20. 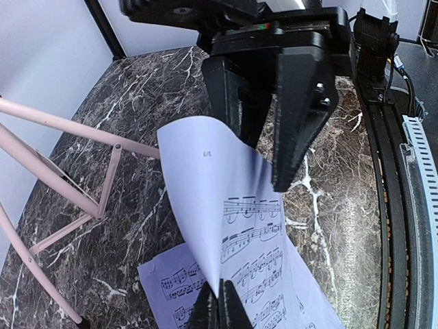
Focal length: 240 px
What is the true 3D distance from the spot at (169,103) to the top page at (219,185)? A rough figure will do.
About 42 cm
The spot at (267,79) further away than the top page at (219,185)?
Yep
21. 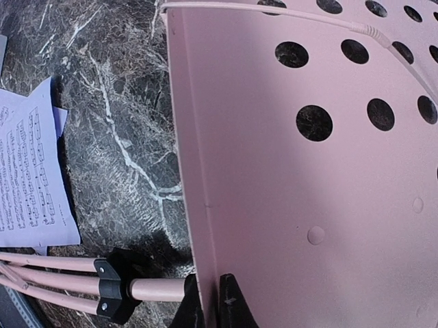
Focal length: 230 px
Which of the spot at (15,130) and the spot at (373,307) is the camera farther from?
The spot at (15,130)
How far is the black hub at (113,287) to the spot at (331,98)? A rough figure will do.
About 20 cm
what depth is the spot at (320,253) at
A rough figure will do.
About 9 cm
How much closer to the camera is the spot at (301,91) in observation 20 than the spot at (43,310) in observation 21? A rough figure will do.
16 cm
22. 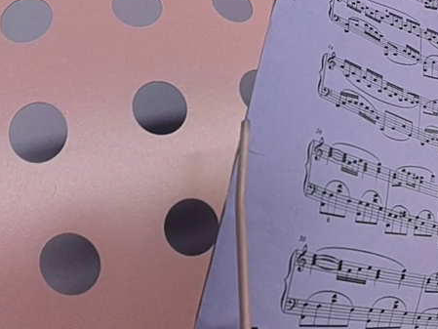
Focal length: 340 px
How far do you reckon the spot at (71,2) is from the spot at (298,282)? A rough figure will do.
About 14 cm
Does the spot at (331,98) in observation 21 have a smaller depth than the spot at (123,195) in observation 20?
Yep
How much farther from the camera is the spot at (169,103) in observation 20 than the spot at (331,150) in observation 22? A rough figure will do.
35 cm
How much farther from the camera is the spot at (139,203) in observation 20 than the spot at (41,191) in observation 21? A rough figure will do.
13 cm
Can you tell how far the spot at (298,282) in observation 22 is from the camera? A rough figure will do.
About 13 cm
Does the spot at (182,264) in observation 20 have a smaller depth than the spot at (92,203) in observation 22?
Nope
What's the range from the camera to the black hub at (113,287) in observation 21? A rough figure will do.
About 16 cm
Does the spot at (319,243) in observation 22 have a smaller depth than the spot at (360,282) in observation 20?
Yep
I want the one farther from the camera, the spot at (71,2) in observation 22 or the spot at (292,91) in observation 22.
The spot at (292,91) in observation 22
